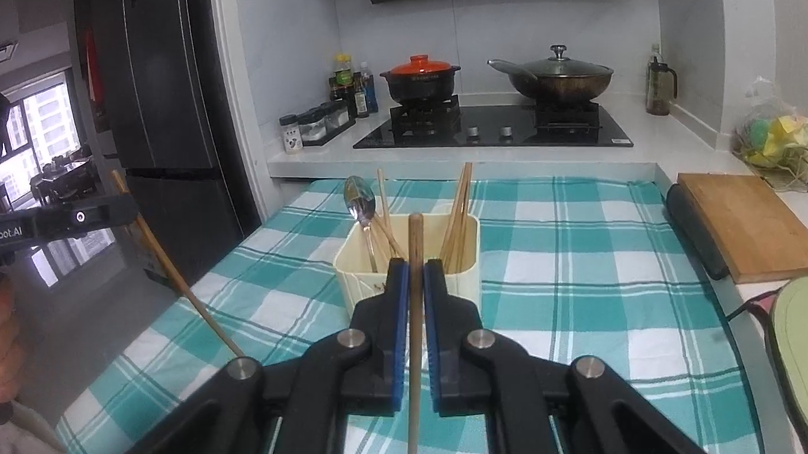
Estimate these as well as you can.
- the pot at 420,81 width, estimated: 19.8cm
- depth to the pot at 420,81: 99.7cm
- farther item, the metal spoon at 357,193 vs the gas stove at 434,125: The gas stove
